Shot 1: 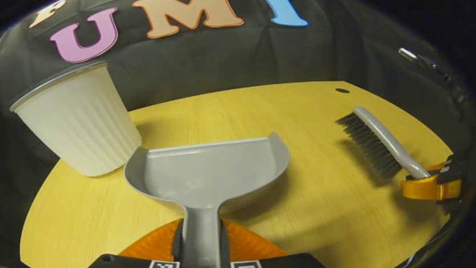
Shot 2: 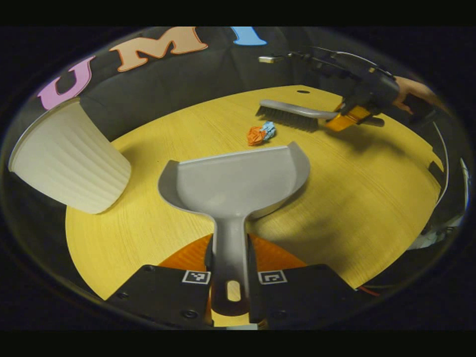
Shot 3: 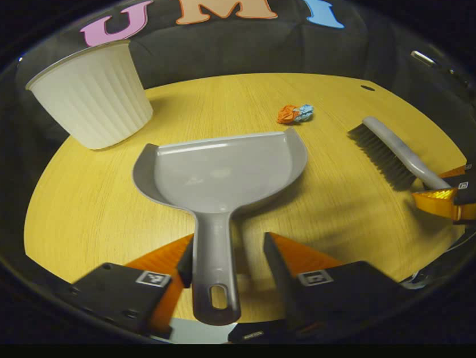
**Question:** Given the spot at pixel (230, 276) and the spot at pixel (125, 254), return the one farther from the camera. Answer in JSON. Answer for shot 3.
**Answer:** {"result": "spot at pixel (125, 254)"}

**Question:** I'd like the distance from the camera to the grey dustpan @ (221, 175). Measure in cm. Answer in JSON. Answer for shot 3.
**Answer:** {"result_cm": 20.8}

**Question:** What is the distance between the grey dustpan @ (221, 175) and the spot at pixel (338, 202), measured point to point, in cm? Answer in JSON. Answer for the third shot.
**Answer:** {"result_cm": 14.0}

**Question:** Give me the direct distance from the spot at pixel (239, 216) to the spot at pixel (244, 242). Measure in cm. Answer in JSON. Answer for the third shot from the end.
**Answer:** {"result_cm": 7.8}

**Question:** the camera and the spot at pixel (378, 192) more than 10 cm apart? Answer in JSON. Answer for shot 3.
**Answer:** {"result": true}

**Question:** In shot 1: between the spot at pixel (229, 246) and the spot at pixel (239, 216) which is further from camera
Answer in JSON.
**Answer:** {"result": "spot at pixel (239, 216)"}

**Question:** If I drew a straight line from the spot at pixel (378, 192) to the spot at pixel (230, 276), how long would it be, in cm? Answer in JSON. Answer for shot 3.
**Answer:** {"result_cm": 20.5}

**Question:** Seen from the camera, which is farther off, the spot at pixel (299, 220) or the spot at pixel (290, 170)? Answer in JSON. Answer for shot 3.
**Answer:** {"result": "spot at pixel (290, 170)"}

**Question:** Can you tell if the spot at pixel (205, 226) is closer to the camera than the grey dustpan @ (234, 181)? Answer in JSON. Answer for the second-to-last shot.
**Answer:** {"result": true}

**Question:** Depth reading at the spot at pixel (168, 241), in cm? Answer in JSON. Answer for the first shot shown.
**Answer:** {"result_cm": 8.5}

